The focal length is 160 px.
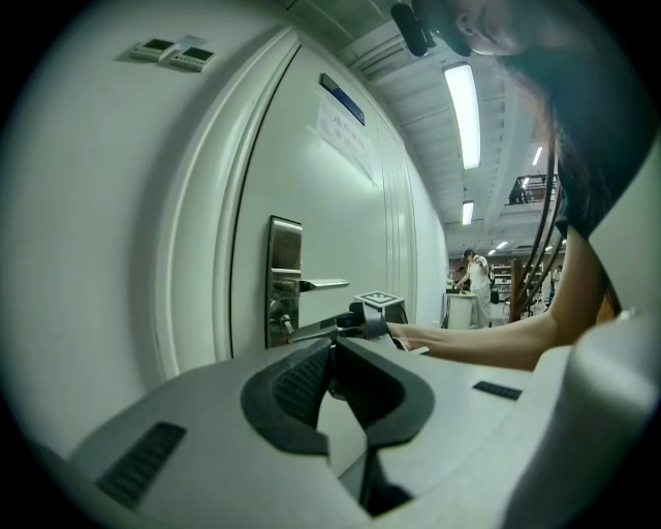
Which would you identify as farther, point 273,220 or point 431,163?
point 431,163

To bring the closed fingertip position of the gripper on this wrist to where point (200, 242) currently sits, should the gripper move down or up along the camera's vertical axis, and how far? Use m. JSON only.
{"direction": "up", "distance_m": 0.083}

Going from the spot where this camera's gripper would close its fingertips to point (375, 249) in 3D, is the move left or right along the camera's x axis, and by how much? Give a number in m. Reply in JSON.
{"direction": "right", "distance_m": 0.150}

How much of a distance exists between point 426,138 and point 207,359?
2.106m

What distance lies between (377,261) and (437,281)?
1806 mm

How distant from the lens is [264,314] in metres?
0.252

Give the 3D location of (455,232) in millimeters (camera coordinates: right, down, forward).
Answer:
(3111, -776, 3237)

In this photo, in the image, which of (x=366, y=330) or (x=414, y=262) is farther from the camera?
(x=414, y=262)

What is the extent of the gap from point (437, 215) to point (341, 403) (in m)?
2.761

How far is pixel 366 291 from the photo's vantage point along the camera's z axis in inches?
19.26

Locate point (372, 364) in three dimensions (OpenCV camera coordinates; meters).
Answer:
(0.021, 0.051, 0.071)

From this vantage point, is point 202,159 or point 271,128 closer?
point 202,159

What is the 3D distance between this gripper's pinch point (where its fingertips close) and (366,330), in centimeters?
8.8

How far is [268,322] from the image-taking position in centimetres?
24.9

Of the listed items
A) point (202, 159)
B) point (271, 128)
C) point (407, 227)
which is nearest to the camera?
point (202, 159)

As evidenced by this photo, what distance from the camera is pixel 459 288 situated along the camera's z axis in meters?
2.507

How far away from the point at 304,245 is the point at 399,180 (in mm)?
795

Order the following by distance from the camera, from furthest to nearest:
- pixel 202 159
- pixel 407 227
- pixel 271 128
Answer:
1. pixel 407 227
2. pixel 271 128
3. pixel 202 159

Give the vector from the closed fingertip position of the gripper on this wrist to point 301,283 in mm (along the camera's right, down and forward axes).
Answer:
(-58, -21, 147)

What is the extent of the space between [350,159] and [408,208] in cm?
58.5

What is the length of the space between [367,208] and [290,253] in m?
0.349

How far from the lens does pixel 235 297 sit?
221mm

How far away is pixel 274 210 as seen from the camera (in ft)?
0.893

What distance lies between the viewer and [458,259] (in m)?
3.312

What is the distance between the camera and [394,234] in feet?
2.230

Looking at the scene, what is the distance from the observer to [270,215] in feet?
0.875

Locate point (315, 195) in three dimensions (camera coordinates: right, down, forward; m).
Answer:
(-0.036, -0.160, 0.346)
